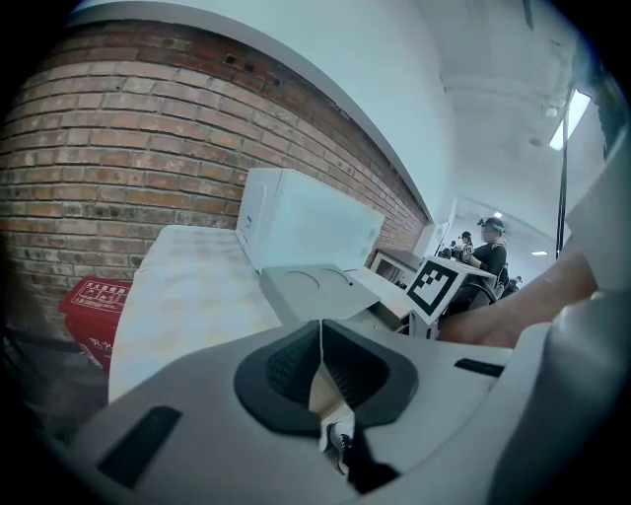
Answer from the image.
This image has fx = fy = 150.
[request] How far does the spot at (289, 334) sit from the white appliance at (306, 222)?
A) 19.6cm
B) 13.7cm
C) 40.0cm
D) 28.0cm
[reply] D)
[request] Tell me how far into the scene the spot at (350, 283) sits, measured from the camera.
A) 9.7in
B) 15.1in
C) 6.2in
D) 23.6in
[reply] B)
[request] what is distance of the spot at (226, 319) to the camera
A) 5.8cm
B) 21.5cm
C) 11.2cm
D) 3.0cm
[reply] B)
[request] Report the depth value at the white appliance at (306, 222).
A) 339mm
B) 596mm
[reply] A)
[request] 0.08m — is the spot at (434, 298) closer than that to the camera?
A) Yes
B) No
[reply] B)
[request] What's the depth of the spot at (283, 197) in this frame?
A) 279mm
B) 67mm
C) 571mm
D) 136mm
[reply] A)
